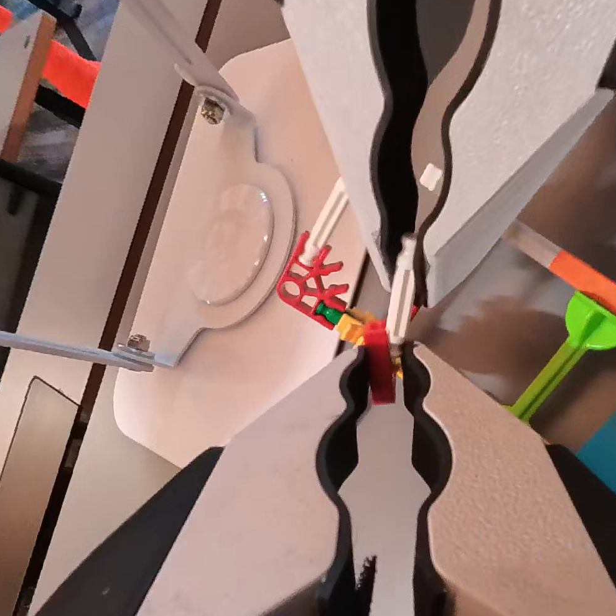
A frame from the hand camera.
(1) Which is nearer to the camera, would you say: pixel (x=326, y=14) or pixel (x=110, y=493)?
(a) pixel (x=326, y=14)
(b) pixel (x=110, y=493)
Solution: (a)
(2) Distance, pixel (x=327, y=35) to pixel (x=110, y=493)?
(a) 27.8 cm
(b) 41.7 cm
Solution: (a)
(3) Measure pixel (x=514, y=318) to pixel (x=234, y=500), straight line.
(a) 11.4 cm
(b) 5.8 cm
Solution: (a)
